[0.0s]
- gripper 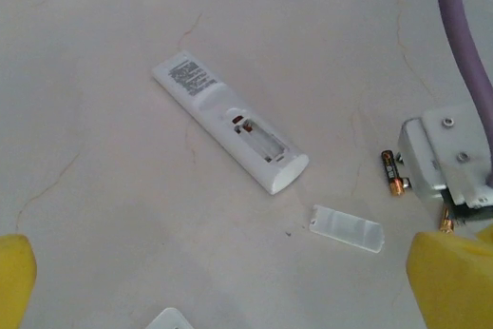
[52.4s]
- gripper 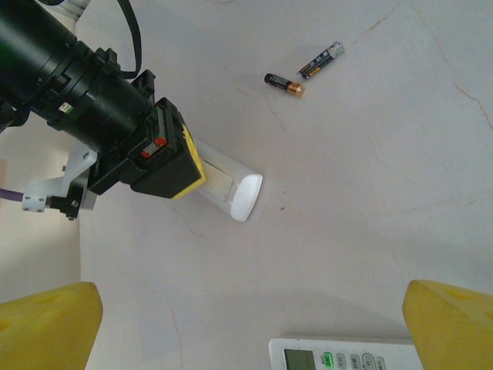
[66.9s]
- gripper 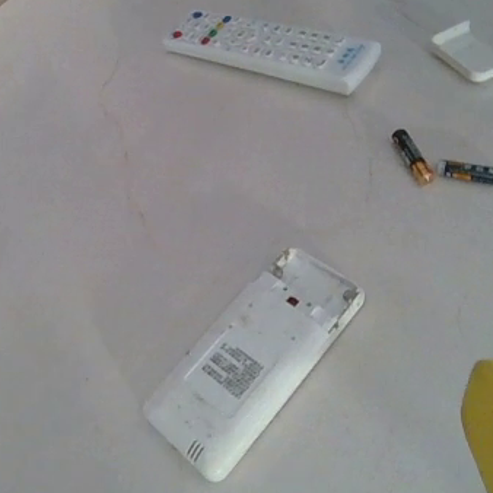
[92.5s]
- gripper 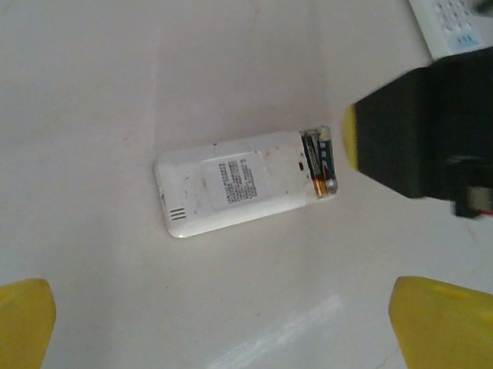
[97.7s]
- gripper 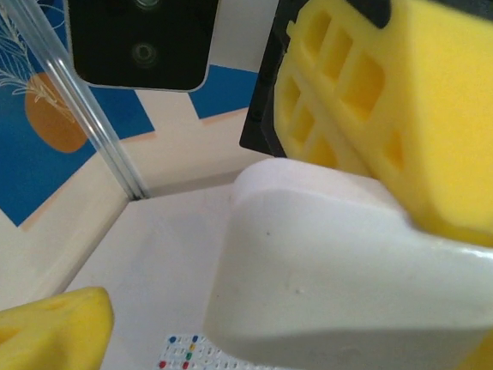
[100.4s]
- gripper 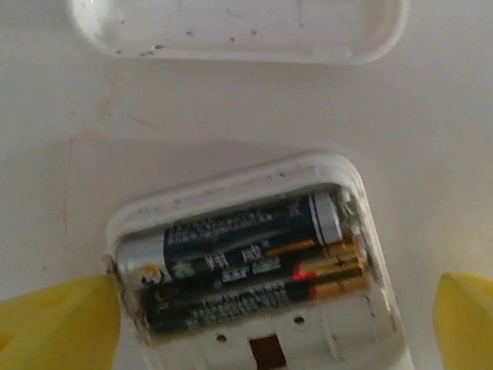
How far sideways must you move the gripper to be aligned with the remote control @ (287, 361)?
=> 0.2 cm right
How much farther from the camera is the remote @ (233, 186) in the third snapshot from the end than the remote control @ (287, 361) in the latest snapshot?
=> 13.2 cm
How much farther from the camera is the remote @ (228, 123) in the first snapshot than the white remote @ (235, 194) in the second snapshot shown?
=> 6.8 cm
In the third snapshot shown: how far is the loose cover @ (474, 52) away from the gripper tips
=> 41.2 cm
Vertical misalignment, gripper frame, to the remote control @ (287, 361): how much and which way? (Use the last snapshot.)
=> 0.9 cm down
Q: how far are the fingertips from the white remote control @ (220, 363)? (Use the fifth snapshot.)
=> 32.4 cm
